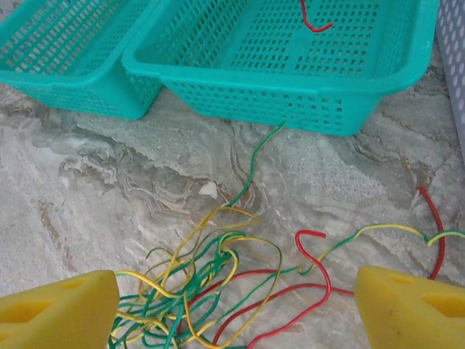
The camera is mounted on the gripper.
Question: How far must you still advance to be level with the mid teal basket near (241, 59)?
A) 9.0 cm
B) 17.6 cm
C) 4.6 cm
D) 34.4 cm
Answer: D) 34.4 cm

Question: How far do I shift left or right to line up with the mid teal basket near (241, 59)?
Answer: 1.1 cm right.

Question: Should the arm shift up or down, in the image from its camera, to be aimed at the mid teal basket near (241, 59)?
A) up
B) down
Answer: A) up

